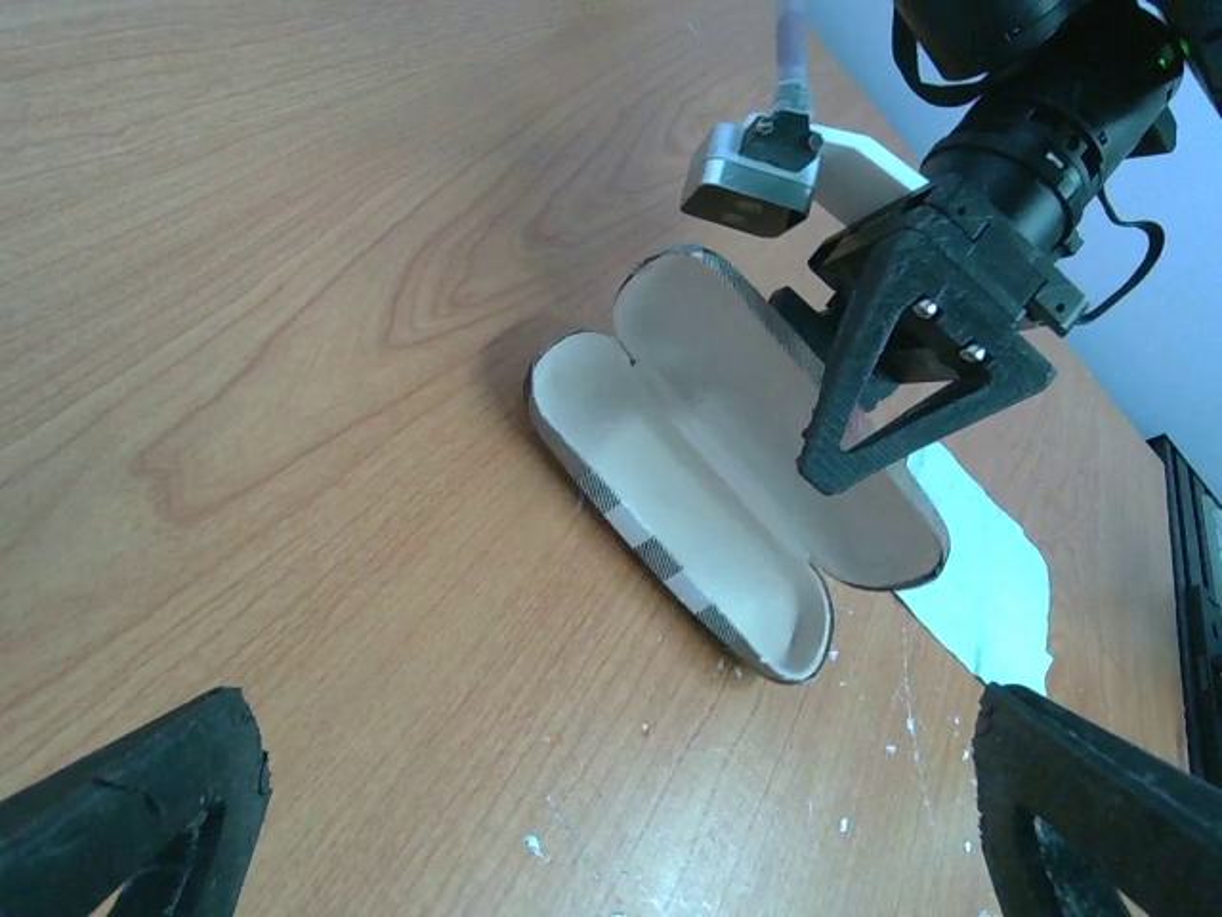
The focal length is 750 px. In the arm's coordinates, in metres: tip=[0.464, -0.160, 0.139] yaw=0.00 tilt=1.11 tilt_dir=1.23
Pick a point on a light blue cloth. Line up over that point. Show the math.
Light blue cloth: at (986, 606)
Spot straight below the gripper: (329, 828)
Offset right in the picture ≈ 0.338 m
Offset up in the picture ≈ 0.134 m
Picture right, in the arm's axes = (cos(yaw), sin(yaw)) = (cos(0.00), sin(0.00)) = (1.000, 0.000)
Picture up, in the arm's axes = (-sin(yaw), cos(yaw)) = (0.000, 1.000)
Move = offset right × picture right + offset up × picture up = 0.338 × (1.000, 0.000) + 0.134 × (0.000, 1.000) = (0.338, 0.134) m
Target = tip + move = (0.464, -0.160) + (0.338, 0.134) = (0.802, -0.026) m
Length of the move = √(0.338² + 0.134²) = 0.364 m
Lined up before moving (within 0.02 m)? 0.364 ≥ 0.02, so no
